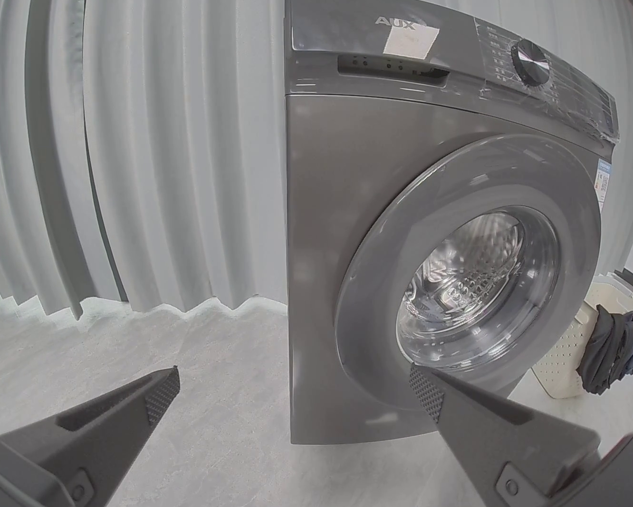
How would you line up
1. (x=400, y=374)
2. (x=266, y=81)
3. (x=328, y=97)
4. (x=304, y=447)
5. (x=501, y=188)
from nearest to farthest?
(x=328, y=97) → (x=501, y=188) → (x=400, y=374) → (x=304, y=447) → (x=266, y=81)

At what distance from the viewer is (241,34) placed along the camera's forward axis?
586mm

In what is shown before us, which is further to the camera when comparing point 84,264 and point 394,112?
point 84,264

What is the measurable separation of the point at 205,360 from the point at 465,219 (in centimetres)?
81.8

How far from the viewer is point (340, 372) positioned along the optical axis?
383 mm

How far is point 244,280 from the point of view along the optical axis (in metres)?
0.962

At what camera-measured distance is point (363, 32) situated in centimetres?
18.6

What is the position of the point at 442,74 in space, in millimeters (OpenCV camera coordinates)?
(136, -182, 209)

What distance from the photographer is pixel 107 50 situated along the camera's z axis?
0.486 metres

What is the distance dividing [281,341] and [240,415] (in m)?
0.311

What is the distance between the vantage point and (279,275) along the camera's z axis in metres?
0.928

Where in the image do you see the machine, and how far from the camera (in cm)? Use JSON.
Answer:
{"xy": [442, 215], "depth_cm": 25.6}

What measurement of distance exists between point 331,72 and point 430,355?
1.449 ft

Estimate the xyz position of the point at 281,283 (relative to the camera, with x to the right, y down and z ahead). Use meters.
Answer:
(-0.135, 0.115, 0.942)

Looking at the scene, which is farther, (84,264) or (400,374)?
(84,264)

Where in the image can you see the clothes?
[612, 347]

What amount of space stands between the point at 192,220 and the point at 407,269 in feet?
2.695

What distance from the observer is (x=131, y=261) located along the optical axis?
31.97 inches

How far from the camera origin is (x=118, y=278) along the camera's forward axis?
0.845m
